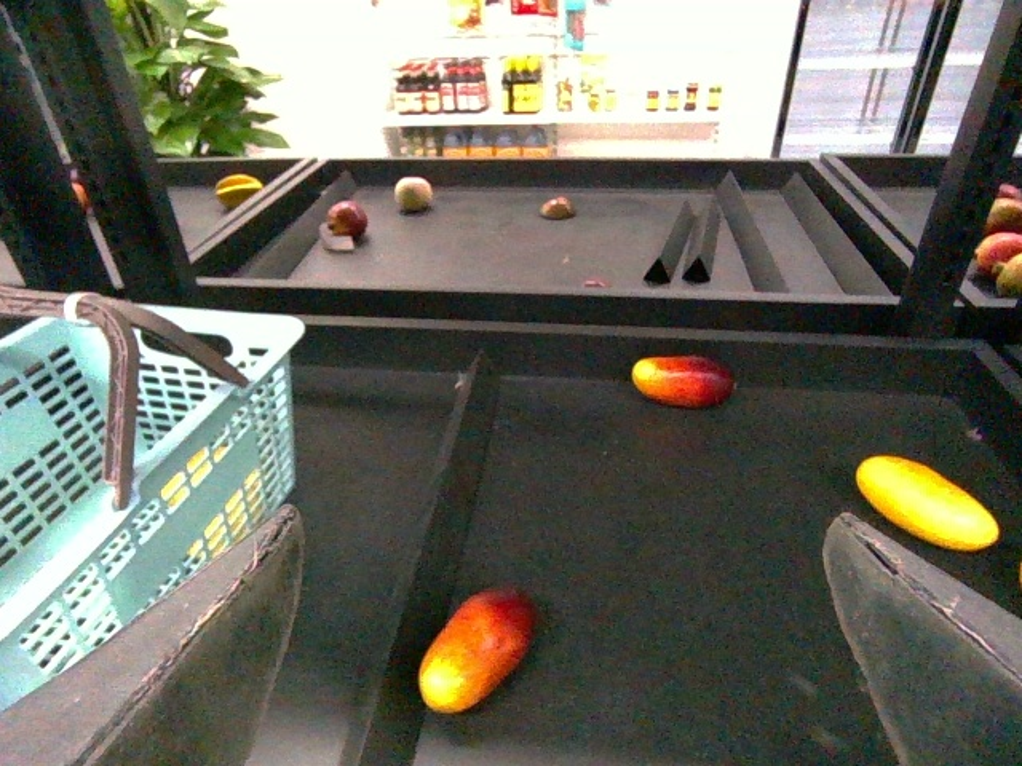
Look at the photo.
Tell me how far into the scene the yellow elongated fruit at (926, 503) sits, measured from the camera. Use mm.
596 mm.
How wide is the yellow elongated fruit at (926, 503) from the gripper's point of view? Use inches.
2.6 in.
